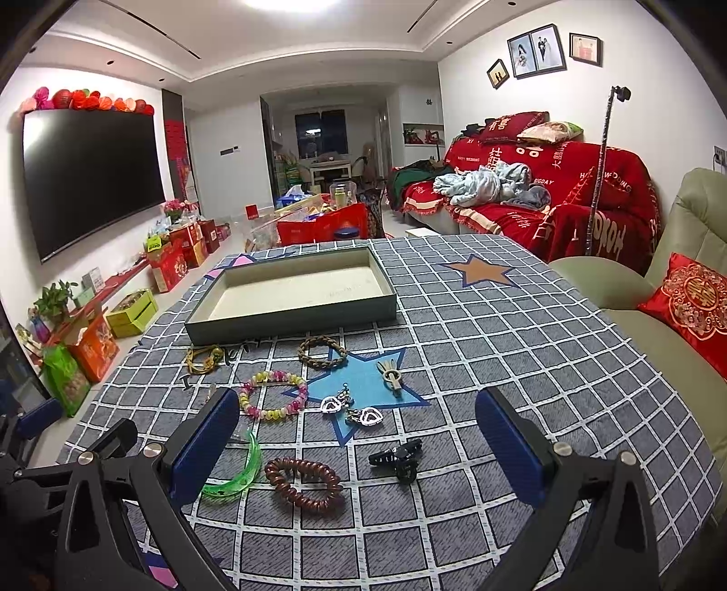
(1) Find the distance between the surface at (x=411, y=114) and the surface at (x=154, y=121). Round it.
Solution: About 399 centimetres apart.
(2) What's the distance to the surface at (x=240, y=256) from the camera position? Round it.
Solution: 67 centimetres.
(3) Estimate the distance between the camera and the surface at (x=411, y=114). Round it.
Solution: About 391 centimetres from the camera.
